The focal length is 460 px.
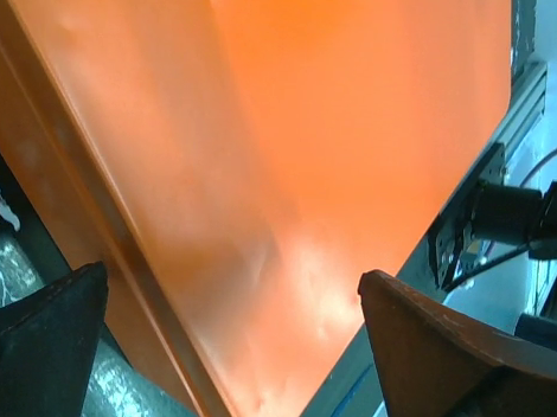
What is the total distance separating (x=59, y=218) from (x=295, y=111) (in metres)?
0.089

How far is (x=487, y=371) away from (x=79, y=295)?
97 millimetres

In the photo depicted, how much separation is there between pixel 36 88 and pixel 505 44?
32.1 cm

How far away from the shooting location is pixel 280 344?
173mm

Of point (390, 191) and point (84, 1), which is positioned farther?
point (390, 191)

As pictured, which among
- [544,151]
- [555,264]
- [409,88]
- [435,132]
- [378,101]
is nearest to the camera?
[378,101]

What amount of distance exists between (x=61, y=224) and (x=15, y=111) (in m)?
0.044

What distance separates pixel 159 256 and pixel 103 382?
107 millimetres

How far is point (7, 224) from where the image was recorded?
158 mm

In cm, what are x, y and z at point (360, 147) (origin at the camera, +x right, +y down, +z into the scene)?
(3.5, -2.6, 20.1)

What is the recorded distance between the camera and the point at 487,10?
0.966 feet

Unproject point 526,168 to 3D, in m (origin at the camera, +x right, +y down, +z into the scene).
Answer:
(0.365, -0.058, 0.709)

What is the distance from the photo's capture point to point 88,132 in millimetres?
110

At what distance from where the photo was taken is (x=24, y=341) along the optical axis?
0.087 m

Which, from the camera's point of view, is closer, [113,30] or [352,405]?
[113,30]

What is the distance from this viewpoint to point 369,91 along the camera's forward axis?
0.200m

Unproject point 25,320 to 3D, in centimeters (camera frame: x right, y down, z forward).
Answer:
(-5.2, 2.3, 8.9)

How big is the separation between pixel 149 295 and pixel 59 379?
39 millimetres

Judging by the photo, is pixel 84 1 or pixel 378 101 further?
pixel 378 101

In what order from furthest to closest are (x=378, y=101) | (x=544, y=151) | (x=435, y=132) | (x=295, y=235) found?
(x=544, y=151) → (x=435, y=132) → (x=378, y=101) → (x=295, y=235)

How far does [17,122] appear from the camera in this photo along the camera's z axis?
0.125 meters

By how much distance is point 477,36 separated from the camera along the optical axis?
0.941 feet

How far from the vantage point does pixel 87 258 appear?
157mm
